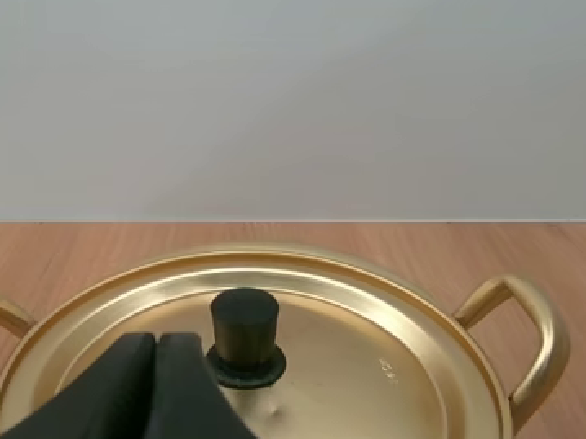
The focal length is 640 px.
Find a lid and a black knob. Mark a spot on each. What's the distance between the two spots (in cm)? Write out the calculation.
Lid: pixel (386, 405), depth: about 20.9 cm
Black knob: pixel (247, 359), depth: about 20.5 cm
Gap in the image plane: about 4.9 cm
Depth gap = 20.9 - 20.5 = 0.4 cm
Distance = sqrt(gap in the image plane^2 + depth gap^2) = sqrt(4.9^2 + 0.4^2) = 4.9 cm
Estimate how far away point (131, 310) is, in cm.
26.2
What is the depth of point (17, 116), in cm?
41.8
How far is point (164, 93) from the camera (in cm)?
40.6
